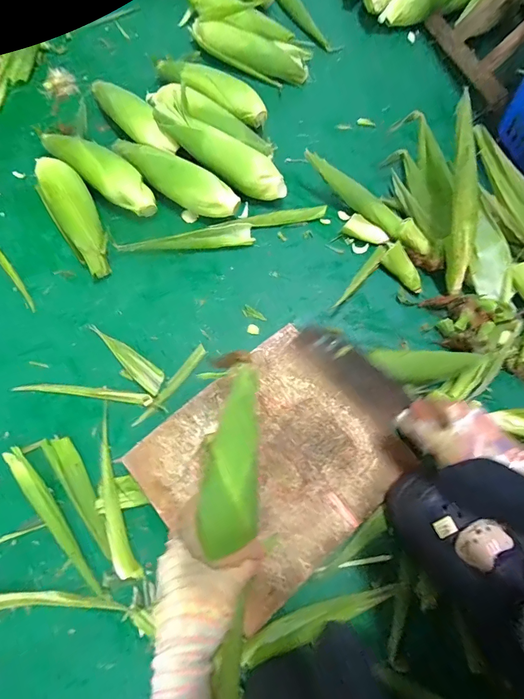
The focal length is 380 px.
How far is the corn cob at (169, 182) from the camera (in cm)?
61.5
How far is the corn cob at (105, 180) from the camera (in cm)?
63.8
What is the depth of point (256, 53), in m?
0.719
